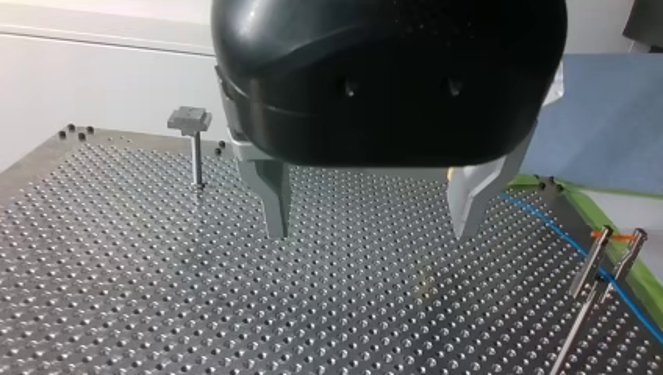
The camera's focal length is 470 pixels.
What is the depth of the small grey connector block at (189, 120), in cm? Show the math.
True size ~ 3.3 cm
Edges: (188, 135), (191, 109)
Apparent size = sqrt((191 - 188)**2 + (135 - 109)**2) = 26 px
Distance from the camera = focal length * true size / apparent size = 470 * 3.3 / 26 = 59.7 cm
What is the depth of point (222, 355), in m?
0.41
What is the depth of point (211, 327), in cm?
43.5
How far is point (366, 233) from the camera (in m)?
0.60
